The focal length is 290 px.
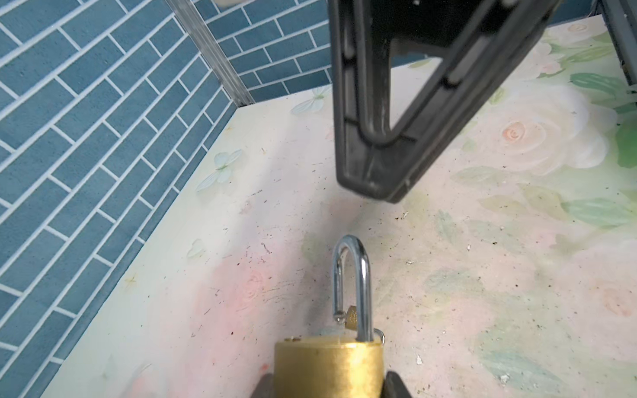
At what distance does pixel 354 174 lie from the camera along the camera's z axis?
7.6 centimetres

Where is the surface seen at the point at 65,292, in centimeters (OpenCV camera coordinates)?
(-41.6, 14.4, 48.5)

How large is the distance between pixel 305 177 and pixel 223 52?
1.503 ft

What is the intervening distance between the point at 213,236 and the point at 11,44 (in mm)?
384

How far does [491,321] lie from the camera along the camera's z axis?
235 millimetres

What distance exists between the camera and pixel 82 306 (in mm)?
504

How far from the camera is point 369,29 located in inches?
2.82

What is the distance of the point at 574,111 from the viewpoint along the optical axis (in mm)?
328

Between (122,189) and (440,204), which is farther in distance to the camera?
(122,189)

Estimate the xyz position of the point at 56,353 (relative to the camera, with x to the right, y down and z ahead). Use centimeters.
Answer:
(-42.5, 23.4, 47.2)

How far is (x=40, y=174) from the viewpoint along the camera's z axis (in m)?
0.468

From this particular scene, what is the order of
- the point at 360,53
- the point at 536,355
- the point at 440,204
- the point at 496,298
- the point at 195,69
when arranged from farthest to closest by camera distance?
the point at 195,69, the point at 440,204, the point at 496,298, the point at 536,355, the point at 360,53

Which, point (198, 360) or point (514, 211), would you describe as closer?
point (514, 211)

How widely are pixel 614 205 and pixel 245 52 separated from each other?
2.379 feet

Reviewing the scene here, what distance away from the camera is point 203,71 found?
726mm

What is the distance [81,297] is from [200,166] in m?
0.309

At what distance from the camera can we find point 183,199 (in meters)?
0.600

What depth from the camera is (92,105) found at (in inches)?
20.92

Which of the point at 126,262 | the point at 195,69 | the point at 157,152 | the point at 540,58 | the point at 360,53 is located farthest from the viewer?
the point at 195,69

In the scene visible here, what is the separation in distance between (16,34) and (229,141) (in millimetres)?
340

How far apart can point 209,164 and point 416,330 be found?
536mm

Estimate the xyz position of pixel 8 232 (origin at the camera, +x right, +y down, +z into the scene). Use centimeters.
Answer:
(-45.0, 4.6, 43.5)

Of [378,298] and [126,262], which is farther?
[126,262]
